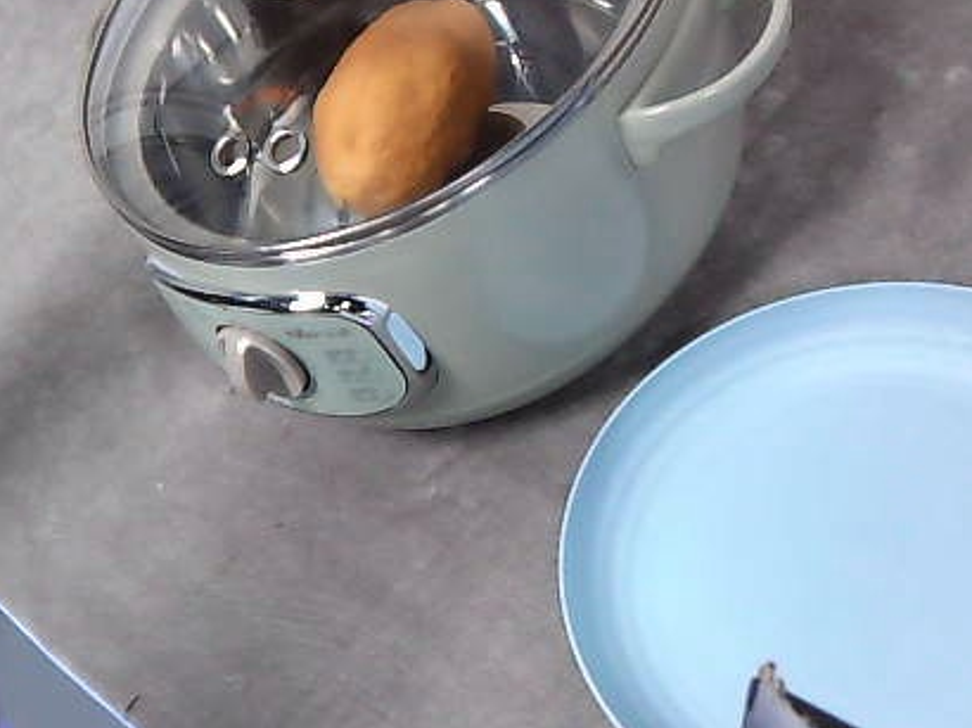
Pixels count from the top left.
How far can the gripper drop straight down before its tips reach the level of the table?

The drop is 26.0 centimeters.

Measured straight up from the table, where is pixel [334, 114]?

Its height is 10.2 centimeters.

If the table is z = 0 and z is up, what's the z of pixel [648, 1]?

Its height is 13.7 centimeters.

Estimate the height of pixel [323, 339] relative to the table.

It's 10.2 centimeters up.

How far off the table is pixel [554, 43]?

It's 6.2 centimeters up.

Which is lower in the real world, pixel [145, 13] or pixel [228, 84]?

It's pixel [228, 84].

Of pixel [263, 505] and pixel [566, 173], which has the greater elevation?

Pixel [566, 173] is higher.

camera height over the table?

The camera is at 38.0 centimeters.

